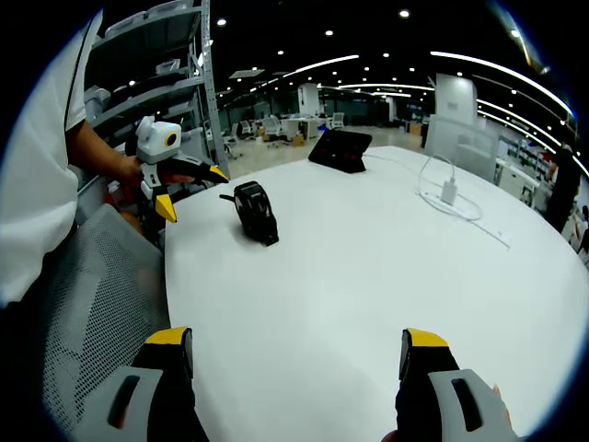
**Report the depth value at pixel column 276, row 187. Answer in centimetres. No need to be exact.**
51 centimetres

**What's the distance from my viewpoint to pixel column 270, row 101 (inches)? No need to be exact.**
192 inches

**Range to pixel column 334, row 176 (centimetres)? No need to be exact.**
54 centimetres

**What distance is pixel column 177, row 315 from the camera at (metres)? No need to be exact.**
0.20 metres

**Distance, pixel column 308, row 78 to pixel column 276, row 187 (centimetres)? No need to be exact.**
614 centimetres

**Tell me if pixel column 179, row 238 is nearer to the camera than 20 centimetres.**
no

